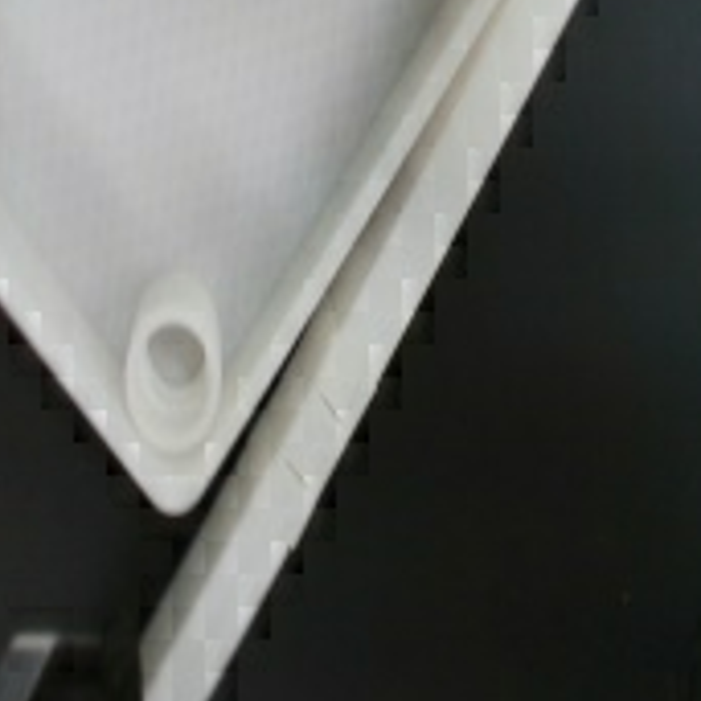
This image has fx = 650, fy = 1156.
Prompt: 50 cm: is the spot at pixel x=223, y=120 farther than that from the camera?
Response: No.

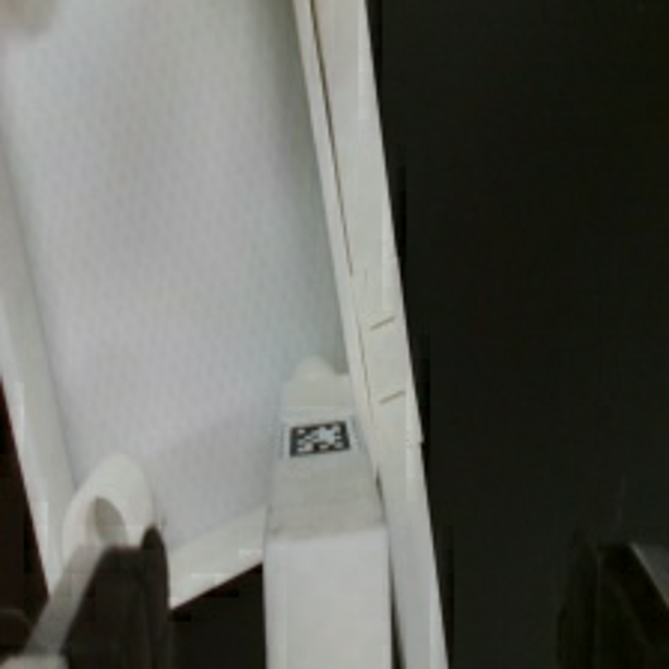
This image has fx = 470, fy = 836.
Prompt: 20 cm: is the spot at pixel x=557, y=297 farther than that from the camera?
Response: Yes.

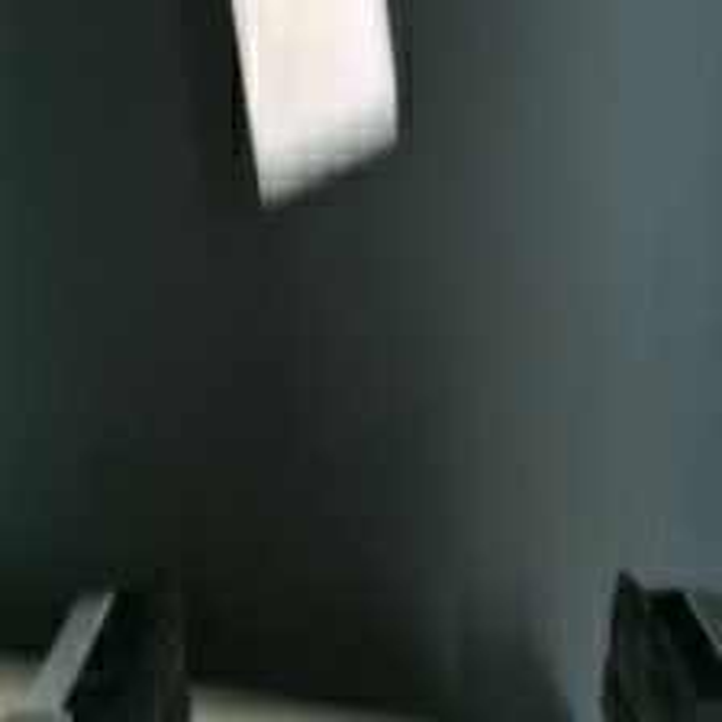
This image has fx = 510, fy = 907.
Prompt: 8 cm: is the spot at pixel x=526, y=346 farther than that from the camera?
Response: Yes.

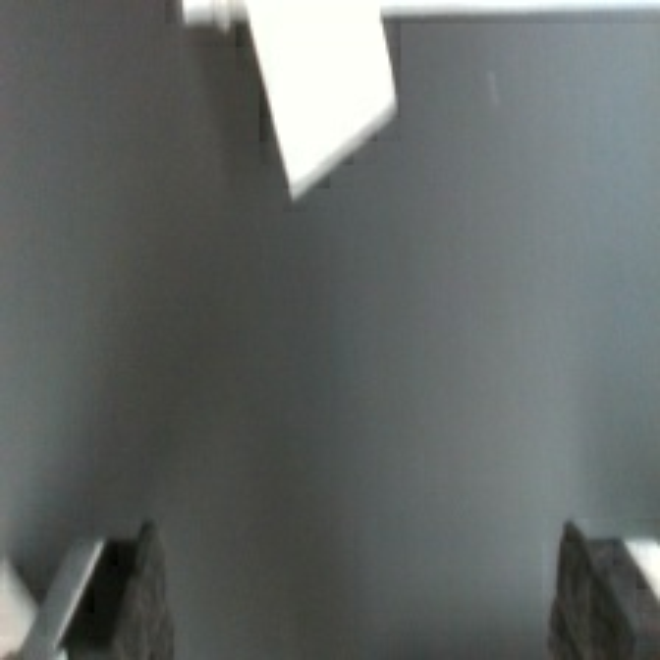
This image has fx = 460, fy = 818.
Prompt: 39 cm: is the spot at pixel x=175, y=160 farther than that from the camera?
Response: No.

